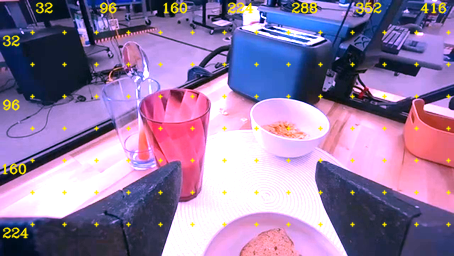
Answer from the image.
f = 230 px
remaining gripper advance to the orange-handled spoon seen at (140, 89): 26.7 centimetres
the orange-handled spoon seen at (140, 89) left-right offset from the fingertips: 15.3 centimetres left
